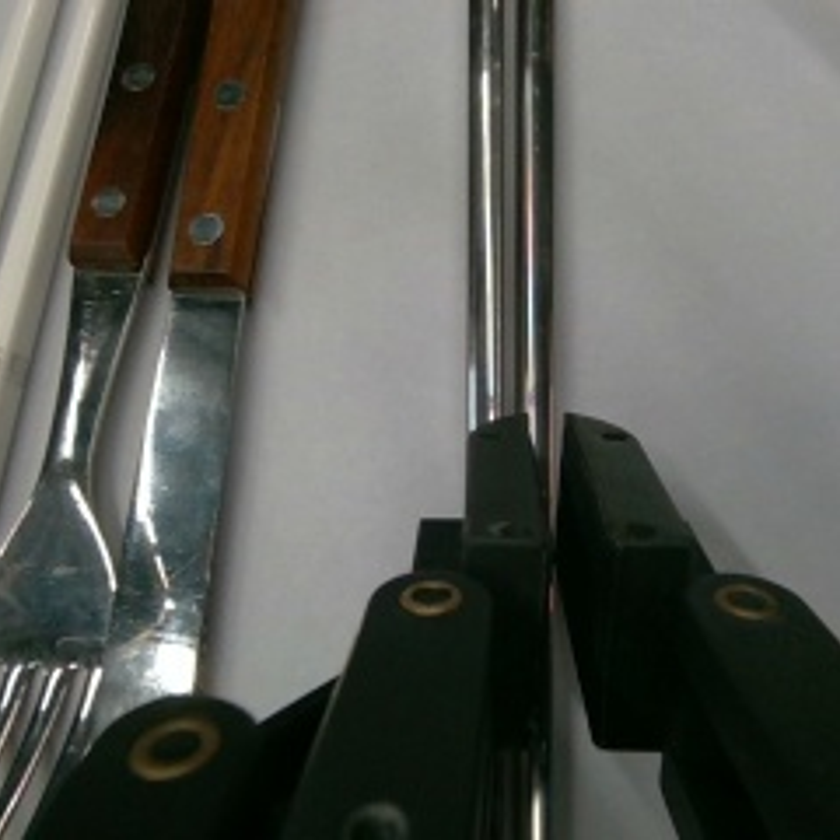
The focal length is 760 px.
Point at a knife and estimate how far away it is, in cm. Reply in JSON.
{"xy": [155, 631], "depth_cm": 11.2}
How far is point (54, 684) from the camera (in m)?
0.11
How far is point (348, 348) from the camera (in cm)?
12.8
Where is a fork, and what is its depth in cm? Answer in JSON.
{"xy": [19, 719], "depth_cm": 10.8}
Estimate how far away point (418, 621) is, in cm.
6.4
